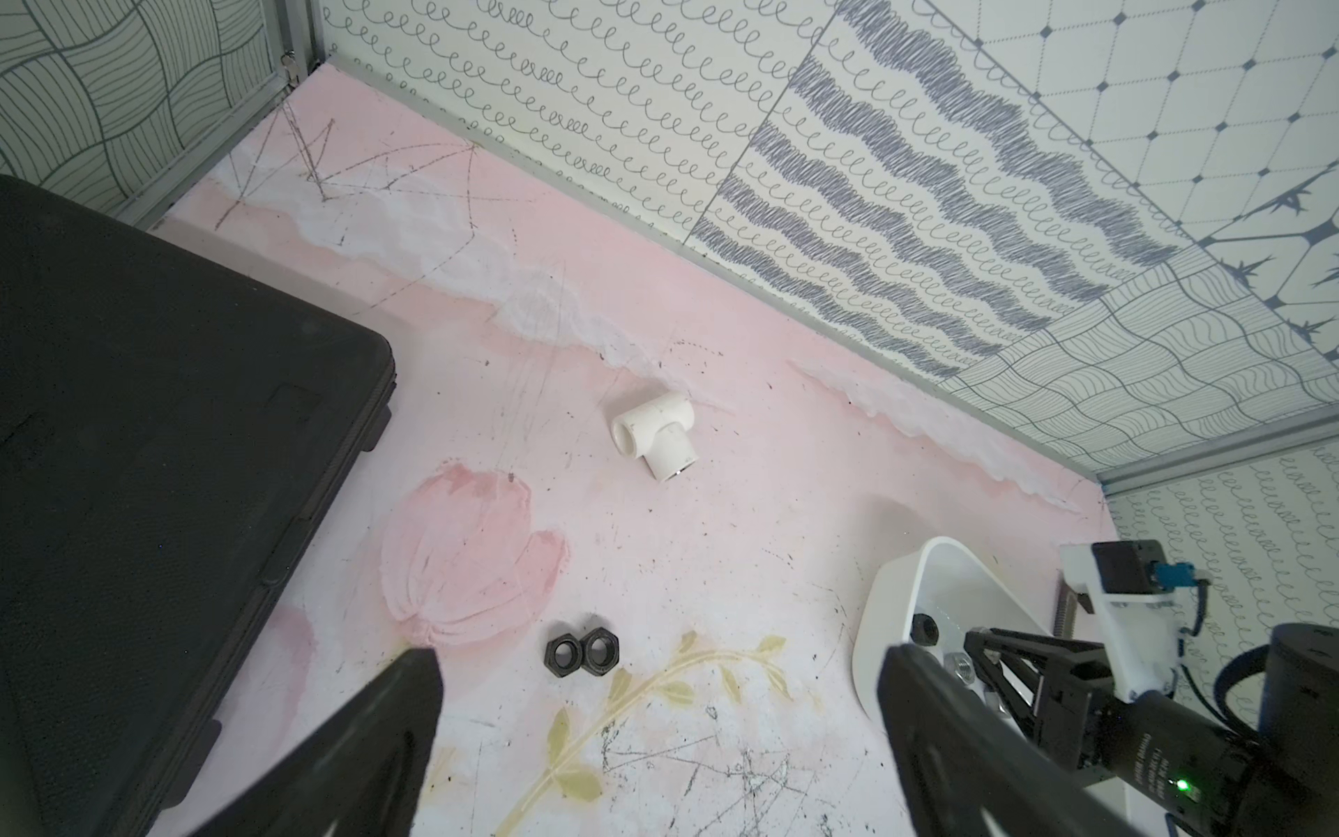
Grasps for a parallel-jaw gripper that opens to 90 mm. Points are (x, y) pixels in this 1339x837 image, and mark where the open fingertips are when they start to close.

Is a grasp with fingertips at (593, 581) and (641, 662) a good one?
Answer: No

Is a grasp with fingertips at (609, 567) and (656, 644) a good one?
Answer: No

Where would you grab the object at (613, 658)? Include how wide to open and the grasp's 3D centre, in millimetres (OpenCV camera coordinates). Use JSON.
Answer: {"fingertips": [[588, 596], [598, 715]], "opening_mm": 64, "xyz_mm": [-44, 145, 297]}

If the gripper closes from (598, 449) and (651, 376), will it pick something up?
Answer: No

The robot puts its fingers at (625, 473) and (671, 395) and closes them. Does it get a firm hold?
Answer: Yes

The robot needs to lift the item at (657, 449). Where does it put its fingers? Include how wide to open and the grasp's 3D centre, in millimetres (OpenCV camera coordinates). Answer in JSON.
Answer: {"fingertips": [[623, 403], [690, 483]], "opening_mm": 81, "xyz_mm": [-5, 26, 379]}

